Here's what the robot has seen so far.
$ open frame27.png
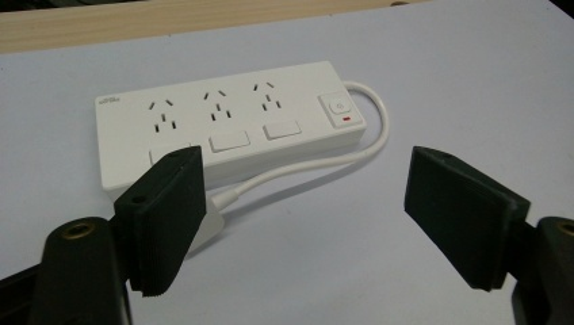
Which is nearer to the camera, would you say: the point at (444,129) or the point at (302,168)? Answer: The point at (302,168)
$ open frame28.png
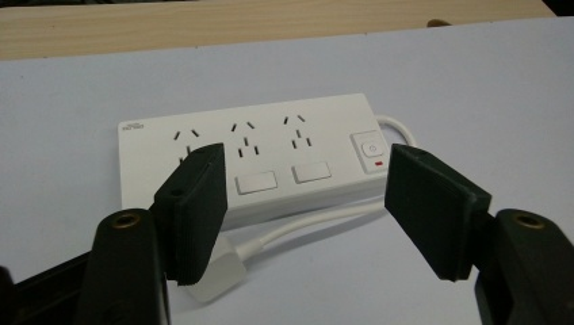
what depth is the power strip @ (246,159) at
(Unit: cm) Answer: 22.2 cm
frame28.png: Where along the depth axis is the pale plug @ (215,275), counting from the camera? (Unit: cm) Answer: 18.2 cm
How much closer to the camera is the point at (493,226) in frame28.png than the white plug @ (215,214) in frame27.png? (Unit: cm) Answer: 12.5 cm
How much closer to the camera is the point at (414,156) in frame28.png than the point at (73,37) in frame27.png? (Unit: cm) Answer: 21.8 cm
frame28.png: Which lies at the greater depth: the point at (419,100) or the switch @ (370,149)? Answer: The point at (419,100)
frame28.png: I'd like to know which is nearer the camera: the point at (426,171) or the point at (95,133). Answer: The point at (426,171)
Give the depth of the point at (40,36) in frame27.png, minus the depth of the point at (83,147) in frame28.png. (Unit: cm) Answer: 7.7 cm
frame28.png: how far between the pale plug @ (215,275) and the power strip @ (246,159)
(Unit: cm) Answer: 8.4 cm
